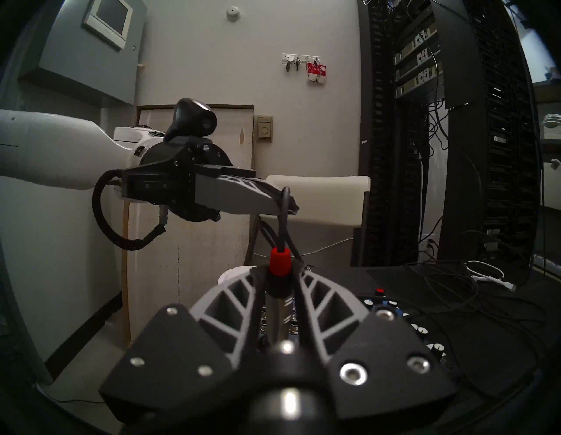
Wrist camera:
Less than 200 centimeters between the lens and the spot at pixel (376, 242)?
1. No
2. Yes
2
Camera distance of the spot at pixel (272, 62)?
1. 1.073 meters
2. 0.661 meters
1
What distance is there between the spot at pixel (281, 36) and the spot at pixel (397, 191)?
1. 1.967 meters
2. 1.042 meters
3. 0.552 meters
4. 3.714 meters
2
